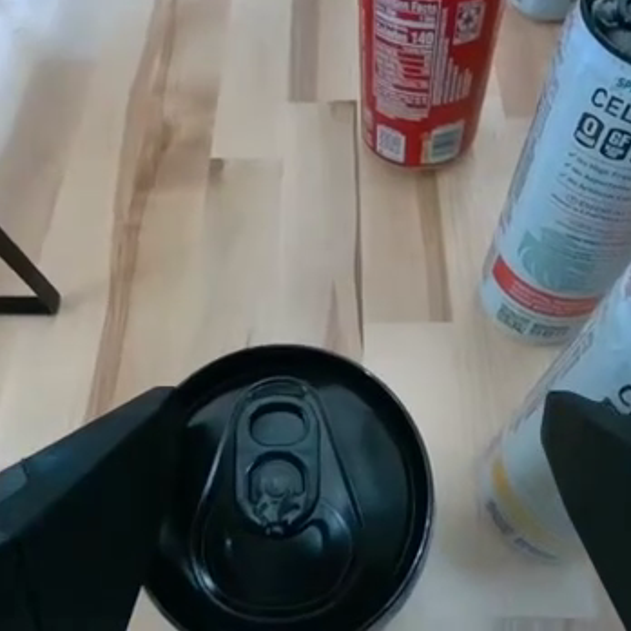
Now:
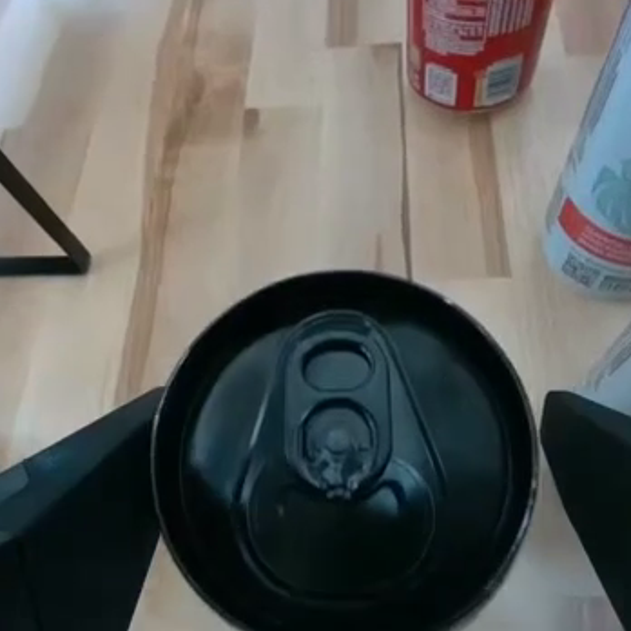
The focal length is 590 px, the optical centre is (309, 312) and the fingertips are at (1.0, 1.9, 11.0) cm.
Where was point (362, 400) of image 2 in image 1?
[297, 453]
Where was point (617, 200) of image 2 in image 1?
[539, 260]
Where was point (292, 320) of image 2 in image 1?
[243, 383]
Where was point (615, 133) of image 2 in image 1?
[534, 206]
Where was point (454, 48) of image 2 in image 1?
[401, 113]
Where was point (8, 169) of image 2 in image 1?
out of view
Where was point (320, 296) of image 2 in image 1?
[266, 365]
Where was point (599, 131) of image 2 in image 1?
[521, 202]
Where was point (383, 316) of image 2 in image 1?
[318, 382]
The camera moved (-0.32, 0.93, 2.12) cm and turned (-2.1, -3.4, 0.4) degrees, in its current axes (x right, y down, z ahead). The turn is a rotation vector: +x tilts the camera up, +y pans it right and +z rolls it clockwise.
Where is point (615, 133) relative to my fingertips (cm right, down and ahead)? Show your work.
Same point in image 1: (534, 206)
Lens distortion: small
With the camera's turn undone = (534, 206) rotated by (2.1, 3.4, -0.4) degrees = (576, 179)
Parallax in y = 179 - 133 = 46 px
Pixels from centre = 179 - 312 = -133 px
Depth = (focal length × move down - pixels from centre × move ahead) / parallax = (590 × 0.93 - (-133) × 2.12) / 46 = (548.7 - (-281.96)) / 46 = 830.66 / 46 = 18.1 cm
Right of the camera = (x - centre x) × depth / focal length = (615 - 309) × 18.1 / 590 = 9.4 cm
Down from the camera = (y - centre y) × depth / focal length = (133 - 312) × 18.1 / 590 = -5.5 cm
From the fingertips = (right, down, depth) - fingertips = (9.4, -5.5, 18.1) - (1.0, 1.9, 11.0) = (8.4, -7.4, 7.1) cm
Would closing now pinch that exact spot? no
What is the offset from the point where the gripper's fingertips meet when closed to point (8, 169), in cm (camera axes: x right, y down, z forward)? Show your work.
Same point in image 1: out of view, so can't triangulate
Depth by eye ≈ 23.0 cm
Right of the camera ≈ -11.9 cm
Down from the camera ≈ -5.6 cm
From the fingertips = (right, down, depth) - fingertips = (-11.9, -5.6, 23.0) - (1.0, 1.9, 11.0) = (-12.9, -7.5, 12.0) cm
Would closing now pinch that exact spot? no
